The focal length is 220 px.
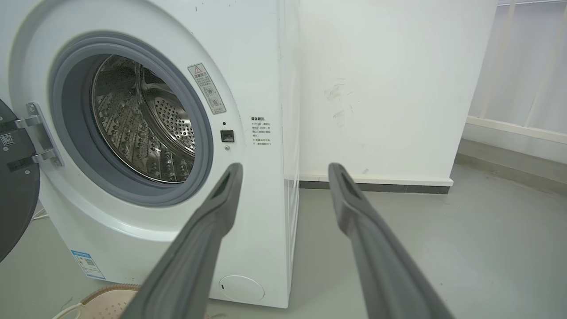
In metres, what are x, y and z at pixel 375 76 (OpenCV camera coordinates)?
(0.364, -0.316, 0.842)

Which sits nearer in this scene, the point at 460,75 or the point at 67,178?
the point at 67,178

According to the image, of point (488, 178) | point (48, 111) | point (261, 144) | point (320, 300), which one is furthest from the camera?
point (488, 178)

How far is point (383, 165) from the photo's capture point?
97.4 cm

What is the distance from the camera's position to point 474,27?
73.1cm

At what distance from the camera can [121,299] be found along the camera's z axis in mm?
484

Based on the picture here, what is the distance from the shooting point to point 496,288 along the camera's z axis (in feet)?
1.924

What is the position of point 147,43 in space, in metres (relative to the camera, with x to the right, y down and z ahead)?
(-0.209, -0.177, 0.332)

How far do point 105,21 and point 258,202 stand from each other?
0.385 m

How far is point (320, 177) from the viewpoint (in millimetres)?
1047

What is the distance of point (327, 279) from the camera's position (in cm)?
64.2

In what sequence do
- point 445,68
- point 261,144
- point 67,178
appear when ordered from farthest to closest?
point 445,68 → point 67,178 → point 261,144

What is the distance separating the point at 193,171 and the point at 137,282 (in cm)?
42.8

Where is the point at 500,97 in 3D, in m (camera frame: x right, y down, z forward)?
(1.255, -0.344, 1.194)

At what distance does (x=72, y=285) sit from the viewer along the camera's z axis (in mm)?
628

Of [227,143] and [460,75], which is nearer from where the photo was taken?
[227,143]

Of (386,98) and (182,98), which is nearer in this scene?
(182,98)

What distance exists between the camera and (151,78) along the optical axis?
0.720m

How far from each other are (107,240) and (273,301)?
0.441 m

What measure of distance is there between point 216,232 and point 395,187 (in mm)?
1081

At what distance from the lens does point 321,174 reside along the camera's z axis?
104.4cm

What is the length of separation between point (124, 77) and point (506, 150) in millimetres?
1950

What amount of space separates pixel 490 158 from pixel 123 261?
5.644ft
